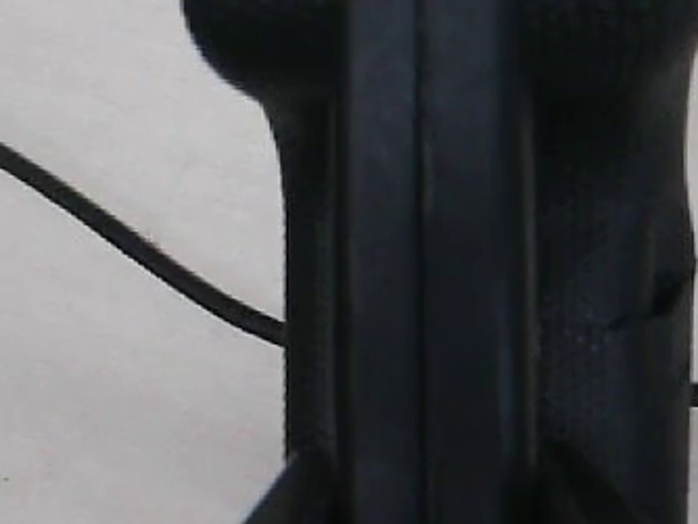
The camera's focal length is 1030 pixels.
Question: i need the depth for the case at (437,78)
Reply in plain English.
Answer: 10.2 cm, roughly.

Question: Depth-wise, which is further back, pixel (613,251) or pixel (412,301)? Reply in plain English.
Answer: Pixel (613,251) is more distant.

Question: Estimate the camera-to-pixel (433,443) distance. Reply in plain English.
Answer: Looks like 10.1 cm.

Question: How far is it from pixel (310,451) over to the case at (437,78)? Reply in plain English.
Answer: ~4.4 cm

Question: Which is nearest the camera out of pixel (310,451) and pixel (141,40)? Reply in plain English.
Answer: Pretty sure it's pixel (310,451).

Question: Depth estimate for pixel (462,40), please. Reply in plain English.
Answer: Roughly 10.2 cm from the viewpoint.

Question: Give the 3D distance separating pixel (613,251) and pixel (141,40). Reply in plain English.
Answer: That's roughly 25.1 cm.

